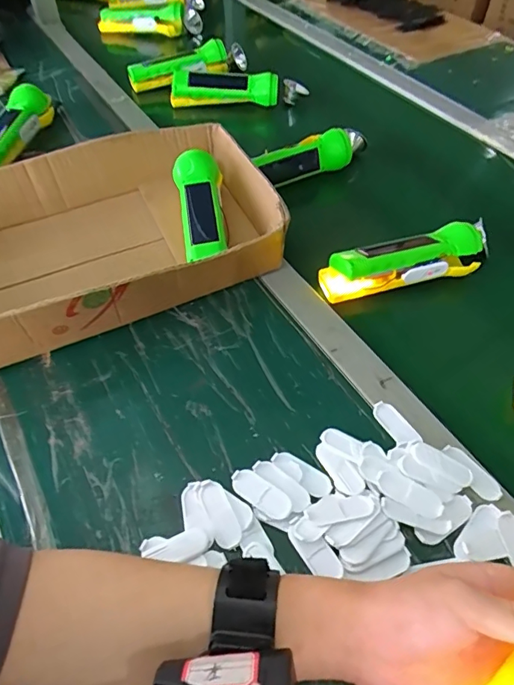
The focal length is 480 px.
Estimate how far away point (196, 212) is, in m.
0.49
